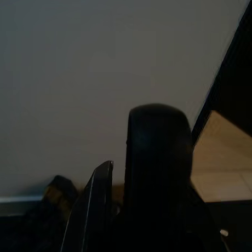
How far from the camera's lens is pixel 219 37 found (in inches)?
15.86

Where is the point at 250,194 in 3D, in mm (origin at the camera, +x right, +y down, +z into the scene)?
(490, 273, 900)

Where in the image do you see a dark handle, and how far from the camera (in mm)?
(157,161), 64 mm

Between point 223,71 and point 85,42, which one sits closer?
point 85,42

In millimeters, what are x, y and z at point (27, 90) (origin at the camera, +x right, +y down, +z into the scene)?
(-183, -65, 397)

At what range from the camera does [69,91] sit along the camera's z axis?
1.359 ft

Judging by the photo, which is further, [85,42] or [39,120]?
[39,120]

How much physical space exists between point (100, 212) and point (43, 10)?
338mm

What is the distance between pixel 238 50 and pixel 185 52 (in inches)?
4.27

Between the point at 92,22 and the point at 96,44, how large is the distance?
36mm

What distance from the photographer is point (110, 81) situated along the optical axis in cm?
41.8

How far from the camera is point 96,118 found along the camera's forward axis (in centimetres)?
46.8

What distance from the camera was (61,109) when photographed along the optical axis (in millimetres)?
438

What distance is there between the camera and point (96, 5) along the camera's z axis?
32.9 centimetres

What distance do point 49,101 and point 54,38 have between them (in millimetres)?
124

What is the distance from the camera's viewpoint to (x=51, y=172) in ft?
1.83

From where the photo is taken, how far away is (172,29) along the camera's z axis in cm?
37.6

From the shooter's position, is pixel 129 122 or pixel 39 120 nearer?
pixel 129 122
